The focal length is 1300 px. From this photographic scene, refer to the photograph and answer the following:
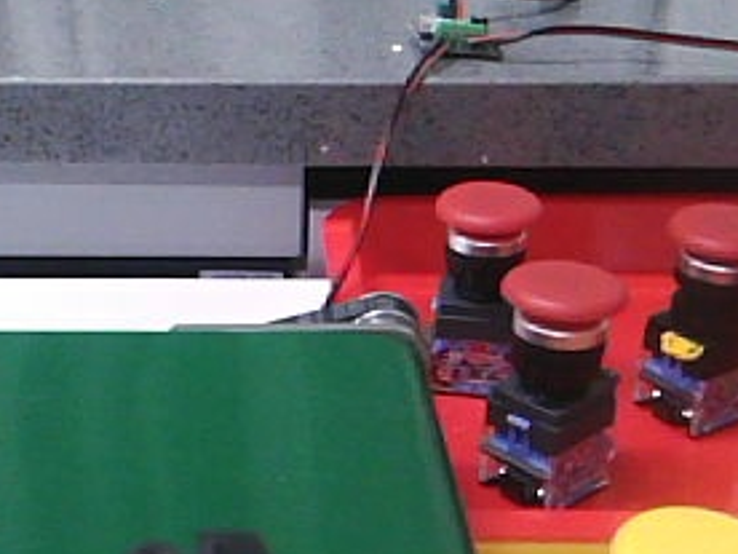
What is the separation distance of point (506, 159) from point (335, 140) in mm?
73

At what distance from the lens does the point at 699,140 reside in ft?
1.882

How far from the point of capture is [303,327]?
0.407 metres

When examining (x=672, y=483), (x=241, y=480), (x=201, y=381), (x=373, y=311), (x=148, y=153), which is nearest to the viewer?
(x=241, y=480)

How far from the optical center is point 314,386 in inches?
14.74

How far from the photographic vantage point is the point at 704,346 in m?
0.470

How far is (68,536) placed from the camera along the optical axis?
1.006 ft

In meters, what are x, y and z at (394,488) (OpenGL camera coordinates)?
(0.006, -0.053, -0.332)

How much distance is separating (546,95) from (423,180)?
0.063 metres

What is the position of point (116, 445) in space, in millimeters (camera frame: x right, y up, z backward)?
(-67, -45, -342)

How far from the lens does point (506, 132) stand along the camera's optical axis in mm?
566

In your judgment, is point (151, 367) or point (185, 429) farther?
point (151, 367)

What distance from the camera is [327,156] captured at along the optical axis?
56.6cm

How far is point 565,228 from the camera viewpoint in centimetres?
59.5

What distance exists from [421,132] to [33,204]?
0.177 metres

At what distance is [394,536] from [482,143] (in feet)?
0.930

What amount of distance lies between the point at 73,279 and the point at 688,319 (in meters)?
0.278

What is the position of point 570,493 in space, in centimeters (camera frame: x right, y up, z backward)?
(6.5, -7.0, -43.8)

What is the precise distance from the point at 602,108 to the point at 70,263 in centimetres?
24.5

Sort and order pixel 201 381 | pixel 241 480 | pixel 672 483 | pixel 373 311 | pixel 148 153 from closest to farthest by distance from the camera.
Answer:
pixel 241 480, pixel 201 381, pixel 373 311, pixel 672 483, pixel 148 153

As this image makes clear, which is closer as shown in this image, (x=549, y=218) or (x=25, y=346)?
(x=25, y=346)

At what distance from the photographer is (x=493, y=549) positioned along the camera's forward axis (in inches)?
14.82
